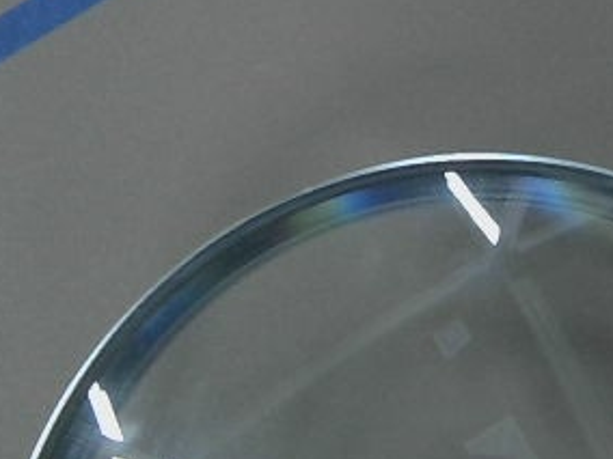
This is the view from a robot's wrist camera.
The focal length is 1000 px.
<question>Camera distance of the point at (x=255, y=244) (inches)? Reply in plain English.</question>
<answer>8.6 inches from the camera.</answer>
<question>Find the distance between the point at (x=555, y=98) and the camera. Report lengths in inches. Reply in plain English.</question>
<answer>8.6 inches, roughly.</answer>
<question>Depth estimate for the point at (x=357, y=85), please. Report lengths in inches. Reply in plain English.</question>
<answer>The point at (x=357, y=85) sits about 9.0 inches away.</answer>
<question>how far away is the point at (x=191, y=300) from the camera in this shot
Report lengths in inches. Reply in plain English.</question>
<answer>Somewhere near 8.8 inches.</answer>
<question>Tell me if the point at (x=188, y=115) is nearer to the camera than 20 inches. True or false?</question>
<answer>true</answer>
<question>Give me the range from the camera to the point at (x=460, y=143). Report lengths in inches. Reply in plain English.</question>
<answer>Estimated at 8.8 inches.</answer>
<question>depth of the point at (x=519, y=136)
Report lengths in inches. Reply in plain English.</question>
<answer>It's 8.7 inches away.</answer>
